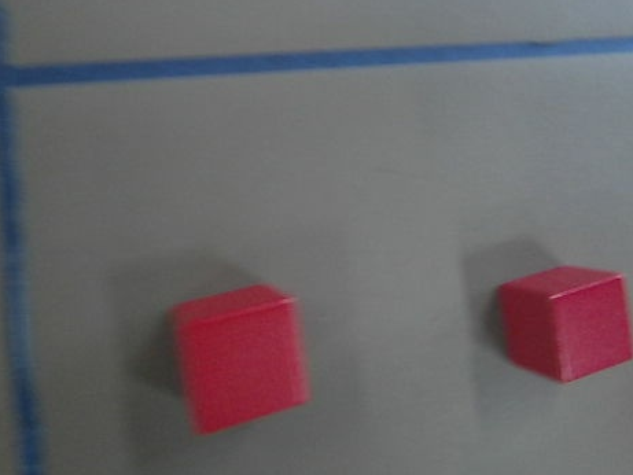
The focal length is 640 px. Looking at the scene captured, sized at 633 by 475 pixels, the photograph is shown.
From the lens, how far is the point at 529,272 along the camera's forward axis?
391mm

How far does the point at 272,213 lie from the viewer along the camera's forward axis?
34.0cm

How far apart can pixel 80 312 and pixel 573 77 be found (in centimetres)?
31.6

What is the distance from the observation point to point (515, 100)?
381 mm

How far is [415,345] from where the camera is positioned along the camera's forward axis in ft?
1.21

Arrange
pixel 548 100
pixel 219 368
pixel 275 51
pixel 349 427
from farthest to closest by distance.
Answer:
pixel 548 100
pixel 349 427
pixel 275 51
pixel 219 368

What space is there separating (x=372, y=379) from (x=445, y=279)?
0.234 ft

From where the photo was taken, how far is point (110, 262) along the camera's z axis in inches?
12.45

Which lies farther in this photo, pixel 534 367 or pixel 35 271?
pixel 534 367

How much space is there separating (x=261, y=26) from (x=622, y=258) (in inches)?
10.67

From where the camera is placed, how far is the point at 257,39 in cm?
33.1

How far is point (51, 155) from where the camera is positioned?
0.30 metres

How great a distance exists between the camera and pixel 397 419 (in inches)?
14.55

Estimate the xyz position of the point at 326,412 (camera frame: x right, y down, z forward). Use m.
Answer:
(0.005, 0.096, 0.356)

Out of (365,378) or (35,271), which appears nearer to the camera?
(35,271)

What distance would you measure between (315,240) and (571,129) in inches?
7.12

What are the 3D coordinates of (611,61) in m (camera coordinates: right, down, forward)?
(0.189, -0.113, 0.400)

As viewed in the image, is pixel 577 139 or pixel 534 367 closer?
pixel 534 367

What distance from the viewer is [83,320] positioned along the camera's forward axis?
0.31m

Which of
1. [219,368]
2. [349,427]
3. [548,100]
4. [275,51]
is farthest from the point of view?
[548,100]

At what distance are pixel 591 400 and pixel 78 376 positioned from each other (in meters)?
0.31

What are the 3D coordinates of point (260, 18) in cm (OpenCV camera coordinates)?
(-3.0, -11.5, 33.1)

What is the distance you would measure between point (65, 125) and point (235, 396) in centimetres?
15.1
